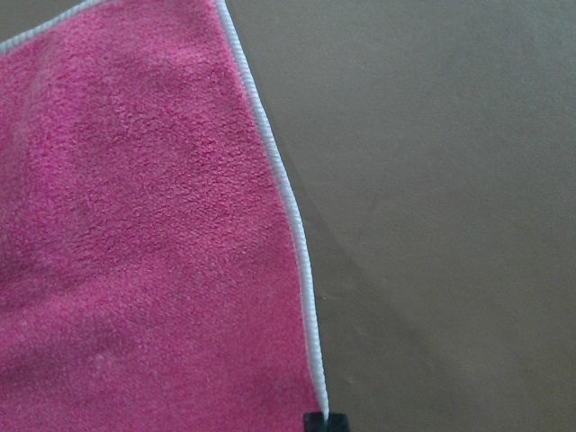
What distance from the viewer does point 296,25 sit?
0.20 m

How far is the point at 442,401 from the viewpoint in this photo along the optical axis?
7.44 inches

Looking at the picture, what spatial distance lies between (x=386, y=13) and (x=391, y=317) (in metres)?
0.14

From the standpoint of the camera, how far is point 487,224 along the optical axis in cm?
19.0

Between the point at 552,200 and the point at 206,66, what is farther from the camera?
the point at 206,66

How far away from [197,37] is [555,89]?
0.561 ft

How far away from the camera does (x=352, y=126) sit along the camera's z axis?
7.84 inches

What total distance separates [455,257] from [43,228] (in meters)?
0.20

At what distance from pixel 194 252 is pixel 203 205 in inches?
0.92

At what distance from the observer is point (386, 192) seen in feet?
0.64

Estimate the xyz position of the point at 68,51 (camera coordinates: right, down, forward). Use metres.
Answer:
(-0.114, -0.084, 0.215)

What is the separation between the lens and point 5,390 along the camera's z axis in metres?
0.21

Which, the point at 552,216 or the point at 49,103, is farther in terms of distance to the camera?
the point at 49,103

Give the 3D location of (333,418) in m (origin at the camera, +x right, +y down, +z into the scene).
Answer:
(0.017, 0.080, 0.164)

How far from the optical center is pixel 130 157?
21.0cm

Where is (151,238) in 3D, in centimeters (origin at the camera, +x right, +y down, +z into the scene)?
(-6.8, 1.2, 20.6)

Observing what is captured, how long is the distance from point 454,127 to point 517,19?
5.7 centimetres

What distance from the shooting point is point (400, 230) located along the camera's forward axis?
0.637 feet

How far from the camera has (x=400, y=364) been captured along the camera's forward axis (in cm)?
19.2

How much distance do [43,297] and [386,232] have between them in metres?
0.17

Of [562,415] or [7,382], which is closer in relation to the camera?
[562,415]
